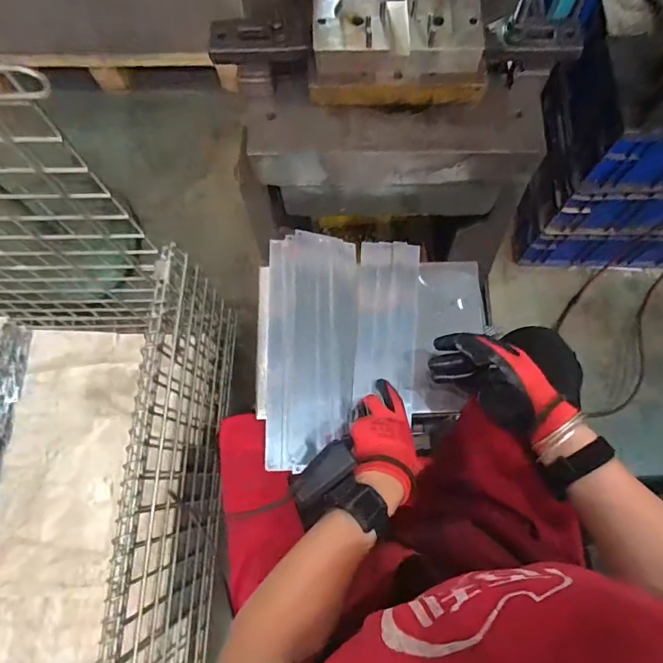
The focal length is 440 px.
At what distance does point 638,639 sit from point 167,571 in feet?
2.272

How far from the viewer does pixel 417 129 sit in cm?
56.9

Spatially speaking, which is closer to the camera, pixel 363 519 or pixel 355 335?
pixel 363 519

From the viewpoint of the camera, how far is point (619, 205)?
0.978 metres

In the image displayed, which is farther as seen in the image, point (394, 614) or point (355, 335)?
point (355, 335)

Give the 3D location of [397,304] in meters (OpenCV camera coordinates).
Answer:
(0.098, -0.036, 0.637)

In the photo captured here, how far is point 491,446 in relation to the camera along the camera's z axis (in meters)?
0.498

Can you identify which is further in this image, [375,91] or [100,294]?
[100,294]

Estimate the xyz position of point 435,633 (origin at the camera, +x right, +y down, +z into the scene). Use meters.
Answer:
(0.062, 0.179, 0.242)

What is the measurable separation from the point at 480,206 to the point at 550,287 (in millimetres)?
674

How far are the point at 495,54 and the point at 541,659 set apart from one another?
1.941ft

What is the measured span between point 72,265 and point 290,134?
0.478m

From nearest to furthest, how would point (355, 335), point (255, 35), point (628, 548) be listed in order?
1. point (628, 548)
2. point (255, 35)
3. point (355, 335)

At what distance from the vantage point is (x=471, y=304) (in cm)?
63.9

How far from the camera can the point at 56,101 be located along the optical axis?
4.286ft

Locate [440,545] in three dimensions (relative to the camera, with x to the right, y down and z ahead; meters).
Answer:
(0.118, 0.231, 0.446)

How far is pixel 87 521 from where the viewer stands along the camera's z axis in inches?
36.82

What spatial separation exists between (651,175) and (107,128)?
141.1 centimetres

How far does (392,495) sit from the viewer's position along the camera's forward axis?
1.392ft

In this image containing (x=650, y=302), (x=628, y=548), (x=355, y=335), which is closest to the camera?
(x=628, y=548)

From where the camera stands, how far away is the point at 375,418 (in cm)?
50.7

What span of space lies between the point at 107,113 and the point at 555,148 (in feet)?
3.983

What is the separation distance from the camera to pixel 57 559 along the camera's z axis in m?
0.905
